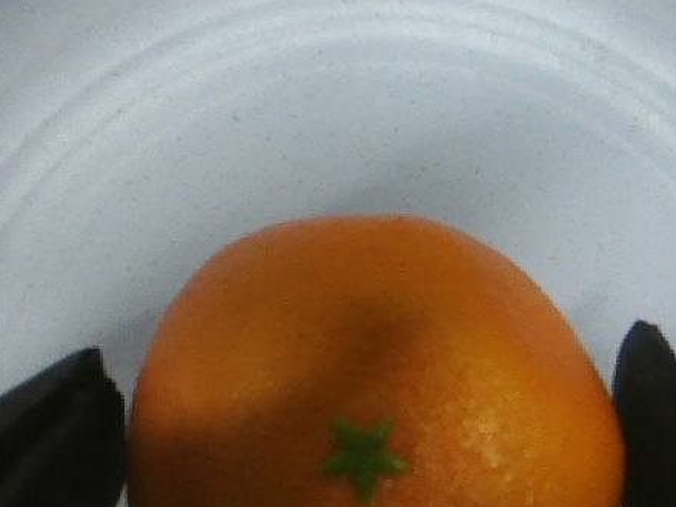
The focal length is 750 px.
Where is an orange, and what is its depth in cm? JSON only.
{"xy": [375, 443], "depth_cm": 8.2}
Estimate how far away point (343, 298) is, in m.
0.091
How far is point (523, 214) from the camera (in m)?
0.173
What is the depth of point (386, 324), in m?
0.089
